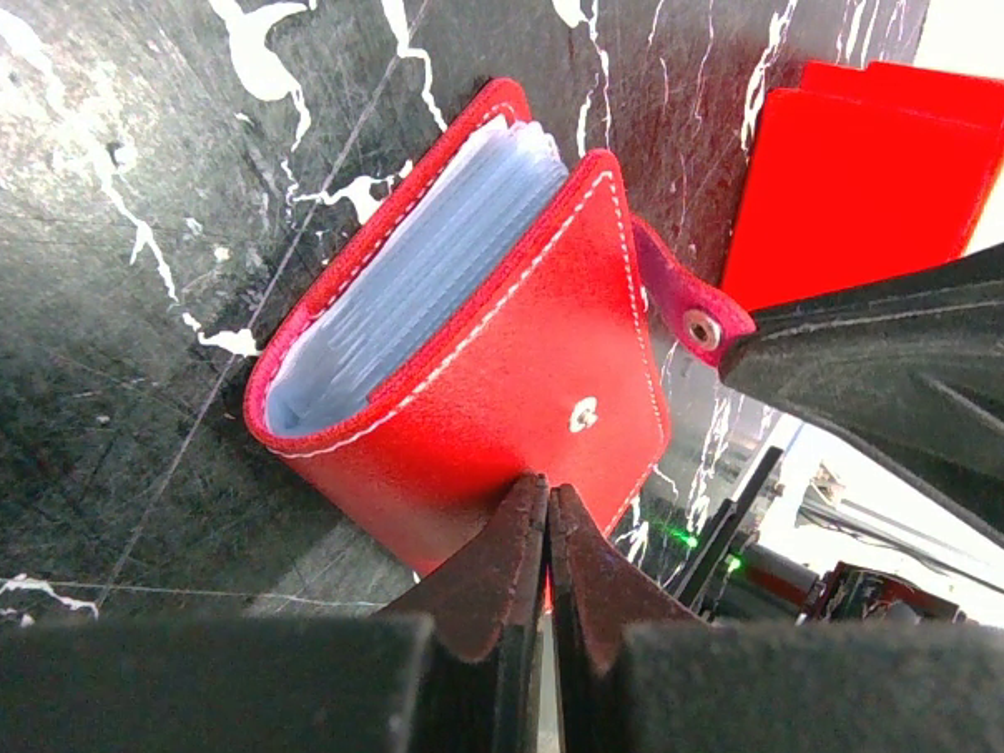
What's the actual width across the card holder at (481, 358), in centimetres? That'd be about 7.2 centimetres.
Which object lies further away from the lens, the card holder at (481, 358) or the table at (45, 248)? The farther one is the card holder.
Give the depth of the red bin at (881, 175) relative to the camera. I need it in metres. 0.235 metres.
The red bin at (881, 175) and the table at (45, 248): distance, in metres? Around 0.234 metres.
